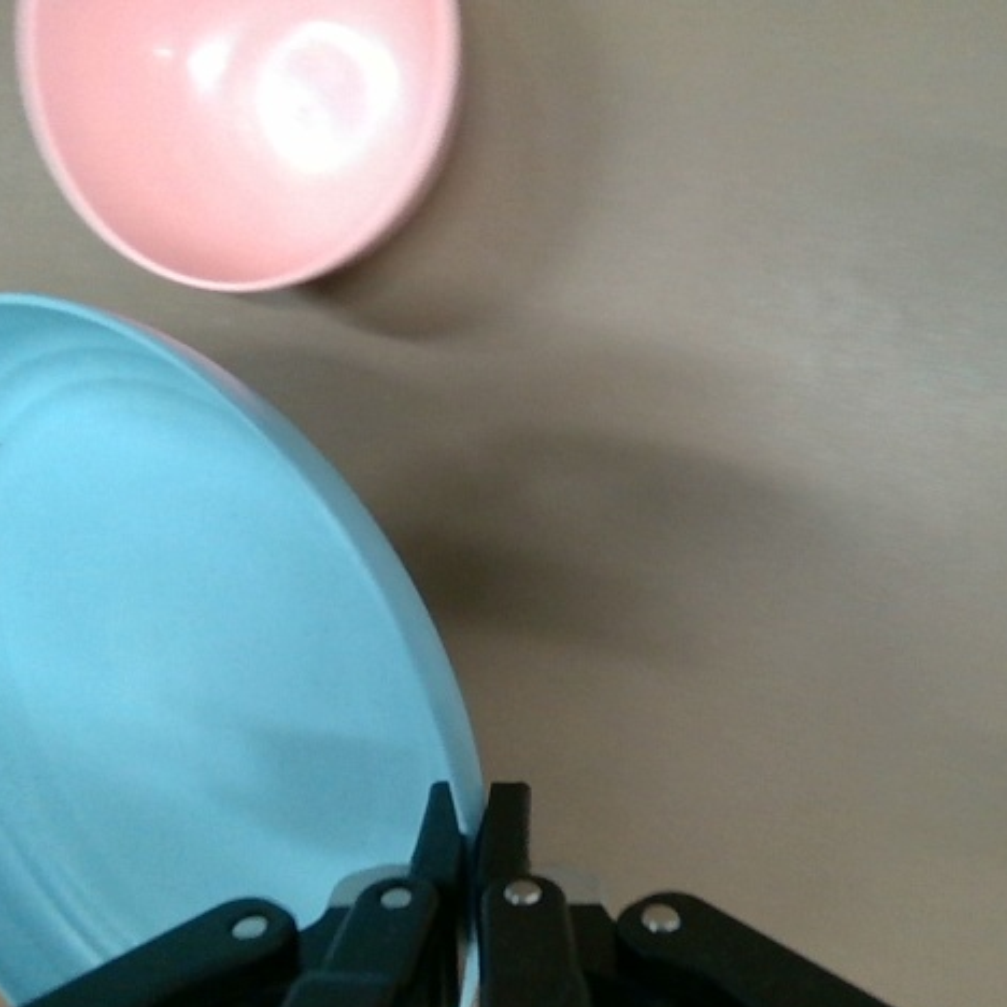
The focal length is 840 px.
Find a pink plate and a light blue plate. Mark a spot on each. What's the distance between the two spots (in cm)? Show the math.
Pink plate: pixel (242, 145), depth ~ 29.3 cm
Light blue plate: pixel (151, 687), depth ~ 17.7 cm
Difference in the image plane ~ 17.0 cm
Depth difference = 29.3 - 17.7 = 11.6 cm
Straight-line distance = sqrt(difference in the image plane**2 + depth difference**2) = sqrt(17.0**2 + 11.6**2) = 20.6 cm
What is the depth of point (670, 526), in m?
0.292
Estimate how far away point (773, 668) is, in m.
0.294
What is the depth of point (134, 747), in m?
0.183
